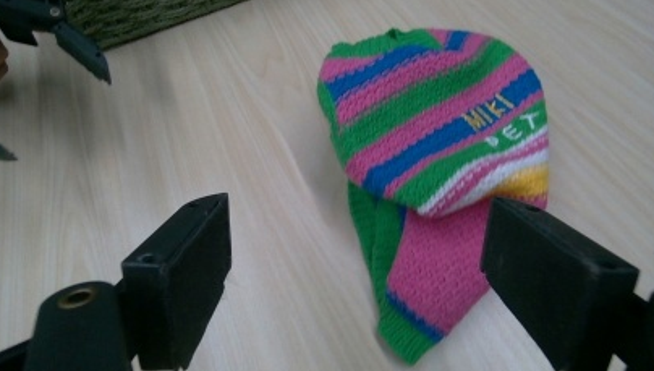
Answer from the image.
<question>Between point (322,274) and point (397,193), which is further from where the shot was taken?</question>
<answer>point (322,274)</answer>
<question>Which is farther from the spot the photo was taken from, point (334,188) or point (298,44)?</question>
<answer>point (298,44)</answer>
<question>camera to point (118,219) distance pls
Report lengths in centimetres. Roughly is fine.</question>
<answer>24 centimetres</answer>
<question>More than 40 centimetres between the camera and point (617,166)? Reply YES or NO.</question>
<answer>NO</answer>
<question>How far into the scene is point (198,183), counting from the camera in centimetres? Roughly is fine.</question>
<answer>25 centimetres</answer>
